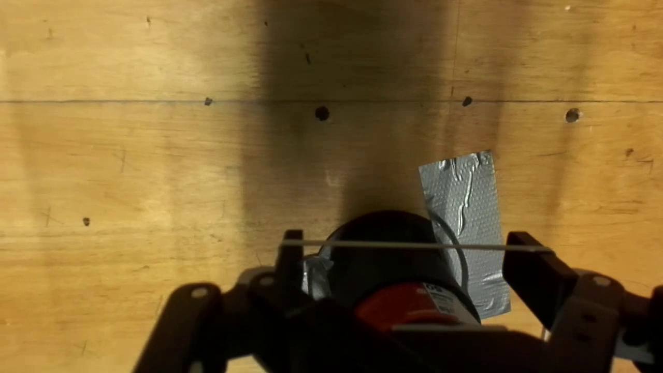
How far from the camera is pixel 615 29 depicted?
0.755 feet

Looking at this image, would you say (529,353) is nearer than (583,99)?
Yes

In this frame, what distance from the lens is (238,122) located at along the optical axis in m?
0.236

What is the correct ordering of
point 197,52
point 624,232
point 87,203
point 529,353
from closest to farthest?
point 529,353 → point 197,52 → point 87,203 → point 624,232

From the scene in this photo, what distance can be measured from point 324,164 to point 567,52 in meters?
0.165

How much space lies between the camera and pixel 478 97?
0.239 metres

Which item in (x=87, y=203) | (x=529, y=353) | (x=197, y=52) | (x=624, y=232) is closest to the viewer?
(x=529, y=353)

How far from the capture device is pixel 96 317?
0.898 feet

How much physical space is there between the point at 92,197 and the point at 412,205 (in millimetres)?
210

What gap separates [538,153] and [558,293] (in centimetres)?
15.5

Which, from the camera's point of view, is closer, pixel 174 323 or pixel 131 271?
pixel 174 323

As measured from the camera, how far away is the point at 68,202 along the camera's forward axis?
0.247m

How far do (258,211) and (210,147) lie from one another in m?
0.051

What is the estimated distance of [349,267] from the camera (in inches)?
9.02

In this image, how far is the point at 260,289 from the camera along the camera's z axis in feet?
0.363

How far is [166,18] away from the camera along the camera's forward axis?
21.7 cm

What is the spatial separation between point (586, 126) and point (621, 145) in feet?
0.096

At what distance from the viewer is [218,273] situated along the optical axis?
0.267m

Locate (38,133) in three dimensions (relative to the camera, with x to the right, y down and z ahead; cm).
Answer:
(-18.0, -3.4, 23.3)

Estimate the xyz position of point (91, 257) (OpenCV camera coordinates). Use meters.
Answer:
(-0.164, 0.047, 0.259)

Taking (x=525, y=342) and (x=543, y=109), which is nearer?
(x=525, y=342)

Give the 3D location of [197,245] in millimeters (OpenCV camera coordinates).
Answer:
(-92, 39, 260)
